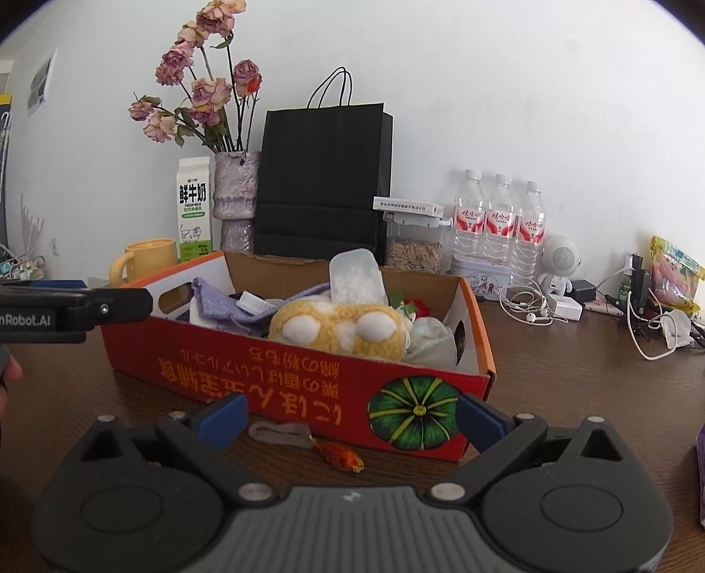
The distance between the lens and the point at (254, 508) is 50 millimetres.
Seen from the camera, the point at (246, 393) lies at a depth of 214 millimetres.
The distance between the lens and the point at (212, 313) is 235 millimetres.
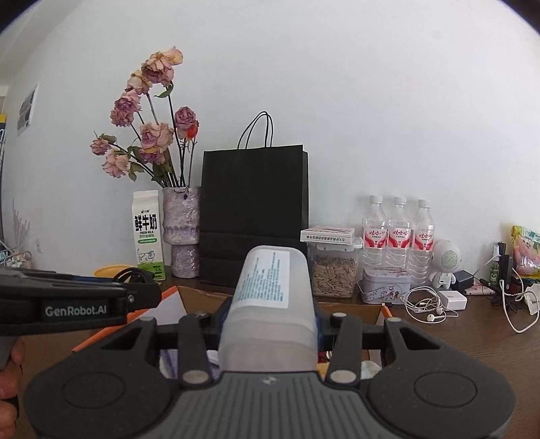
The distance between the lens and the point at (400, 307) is 465 millimetres.
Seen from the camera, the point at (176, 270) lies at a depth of 646 millimetres.
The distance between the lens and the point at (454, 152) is 497 millimetres.
